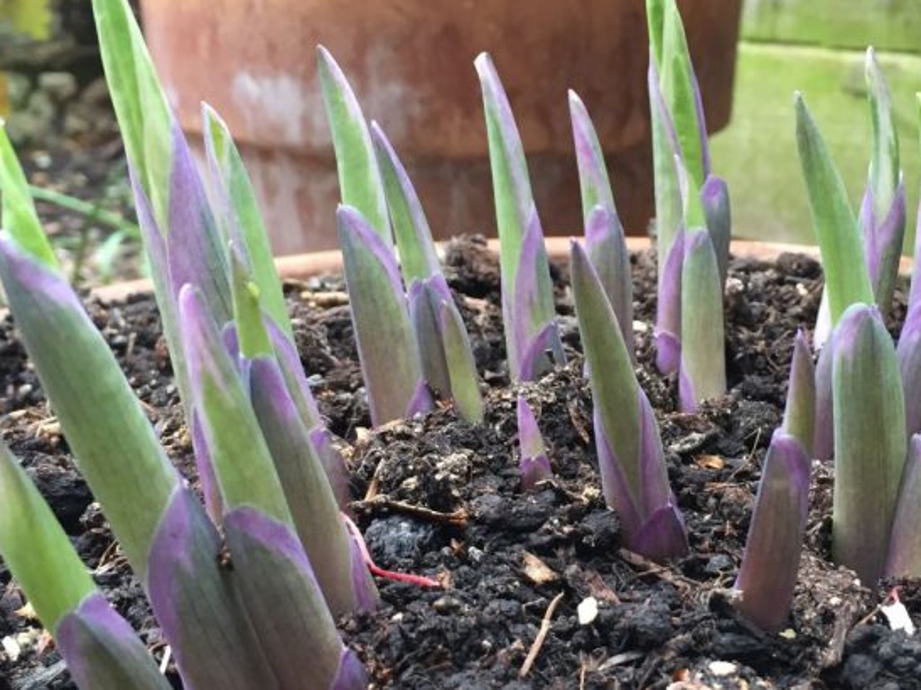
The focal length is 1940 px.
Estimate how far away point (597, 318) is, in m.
0.426
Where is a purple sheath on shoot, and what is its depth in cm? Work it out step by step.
Position in the image: (517, 240)
Endpoints: (486, 54), (537, 375)
Size in pixels = sqrt((537 - 486)**2 + (375 - 54)**2) = 325 px
Physical size ~ 8.8 cm
Depth = focal length * physical size / size in pixels = 1940 * 8.8 / 325 = 52.5 cm
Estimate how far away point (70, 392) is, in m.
0.366
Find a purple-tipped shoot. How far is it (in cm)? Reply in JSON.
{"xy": [265, 537], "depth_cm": 39.0}
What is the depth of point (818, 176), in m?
0.421
